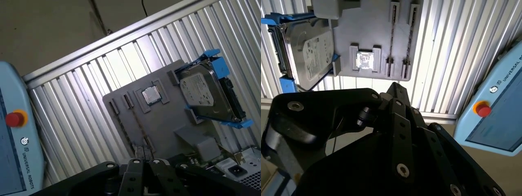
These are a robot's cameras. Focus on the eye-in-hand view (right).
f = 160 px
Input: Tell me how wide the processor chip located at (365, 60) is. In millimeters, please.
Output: roughly 36 millimeters
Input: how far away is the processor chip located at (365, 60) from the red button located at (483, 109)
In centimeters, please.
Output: 27.7 centimeters
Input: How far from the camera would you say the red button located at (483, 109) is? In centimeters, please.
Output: I'd estimate 35.1 centimeters.
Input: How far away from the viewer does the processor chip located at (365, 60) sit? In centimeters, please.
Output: 33.9 centimeters from the camera.
